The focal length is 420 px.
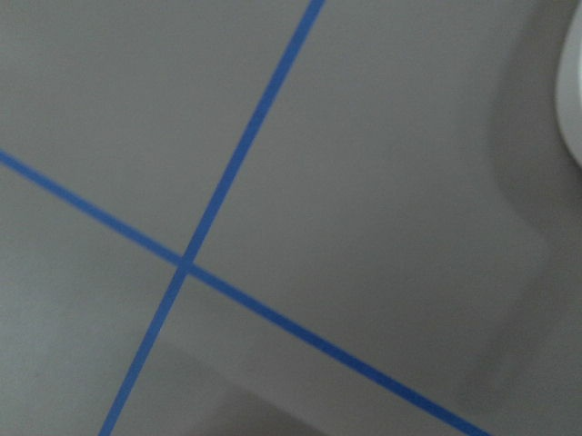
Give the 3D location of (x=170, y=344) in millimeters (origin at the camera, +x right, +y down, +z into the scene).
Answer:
(-110, 114, 386)

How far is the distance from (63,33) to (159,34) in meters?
0.091

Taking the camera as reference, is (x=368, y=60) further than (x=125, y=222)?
No

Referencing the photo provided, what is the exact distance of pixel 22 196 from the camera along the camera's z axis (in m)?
0.394

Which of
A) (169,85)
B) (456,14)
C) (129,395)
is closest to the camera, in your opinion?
(456,14)

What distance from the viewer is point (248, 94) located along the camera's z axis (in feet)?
1.126

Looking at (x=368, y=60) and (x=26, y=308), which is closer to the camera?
(x=368, y=60)

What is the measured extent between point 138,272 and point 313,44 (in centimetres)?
24.7

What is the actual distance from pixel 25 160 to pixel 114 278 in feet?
0.450

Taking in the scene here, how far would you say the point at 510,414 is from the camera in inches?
13.35

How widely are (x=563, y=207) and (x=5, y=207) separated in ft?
1.570

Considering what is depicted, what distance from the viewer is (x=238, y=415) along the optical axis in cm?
38.3

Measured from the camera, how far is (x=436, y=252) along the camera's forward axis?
333mm

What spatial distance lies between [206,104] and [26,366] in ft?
1.040

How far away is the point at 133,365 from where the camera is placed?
395 mm

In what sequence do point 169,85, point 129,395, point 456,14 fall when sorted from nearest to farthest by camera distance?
1. point 456,14
2. point 169,85
3. point 129,395

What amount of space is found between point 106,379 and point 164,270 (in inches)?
5.00

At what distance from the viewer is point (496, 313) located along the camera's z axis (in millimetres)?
330

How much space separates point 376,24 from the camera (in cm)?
31.8

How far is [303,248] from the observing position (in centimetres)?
35.3

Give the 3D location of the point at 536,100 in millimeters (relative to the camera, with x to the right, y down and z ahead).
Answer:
(177, -87, 306)

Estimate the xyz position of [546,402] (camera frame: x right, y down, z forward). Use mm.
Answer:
(202, 144, 333)

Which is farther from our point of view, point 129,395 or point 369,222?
point 129,395
